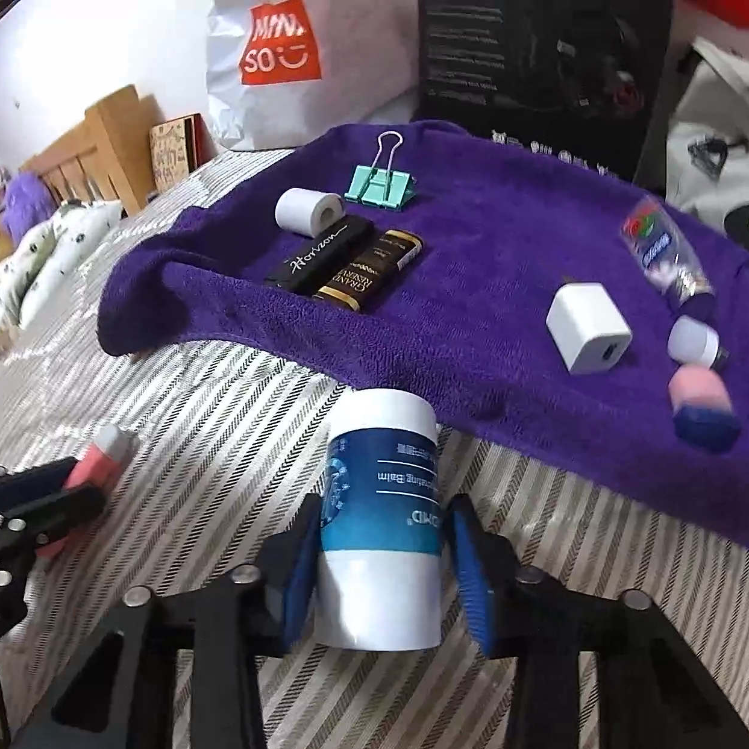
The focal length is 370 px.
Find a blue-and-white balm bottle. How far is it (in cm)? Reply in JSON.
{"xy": [380, 583], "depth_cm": 8.3}
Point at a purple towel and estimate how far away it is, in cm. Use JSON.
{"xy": [504, 221], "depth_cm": 20.2}
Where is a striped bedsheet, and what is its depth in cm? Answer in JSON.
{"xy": [226, 420], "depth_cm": 14.8}
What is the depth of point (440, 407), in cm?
12.9
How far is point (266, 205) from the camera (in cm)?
19.8
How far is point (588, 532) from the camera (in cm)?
11.6
